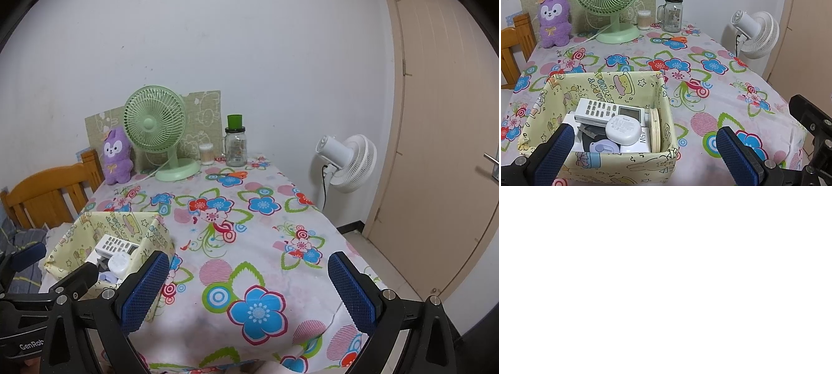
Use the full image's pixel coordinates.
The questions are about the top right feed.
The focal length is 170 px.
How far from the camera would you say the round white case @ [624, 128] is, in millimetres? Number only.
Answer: 236
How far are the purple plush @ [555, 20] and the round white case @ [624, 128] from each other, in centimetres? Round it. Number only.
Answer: 51
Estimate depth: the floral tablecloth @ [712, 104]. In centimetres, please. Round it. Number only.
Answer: 35
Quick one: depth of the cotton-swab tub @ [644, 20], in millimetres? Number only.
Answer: 680
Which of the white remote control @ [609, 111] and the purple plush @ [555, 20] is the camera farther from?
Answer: purple plush
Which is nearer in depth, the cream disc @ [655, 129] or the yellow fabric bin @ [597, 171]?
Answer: yellow fabric bin
